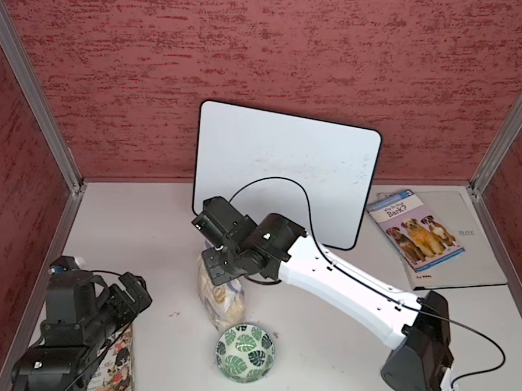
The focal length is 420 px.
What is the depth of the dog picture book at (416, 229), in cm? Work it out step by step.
Endpoints: (392, 197), (441, 261)
Real size ~ 21.4 cm
Size in the image = sqrt((441 - 392)**2 + (261 - 197)**2) = 81 px
Depth = focal length * real size / size in the image = 420 * 21.4 / 81 = 111.0 cm
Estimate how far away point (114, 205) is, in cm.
118.2
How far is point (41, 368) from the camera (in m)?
0.499
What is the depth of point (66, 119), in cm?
110.5
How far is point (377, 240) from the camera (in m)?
1.097
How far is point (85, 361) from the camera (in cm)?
51.9
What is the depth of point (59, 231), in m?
1.183
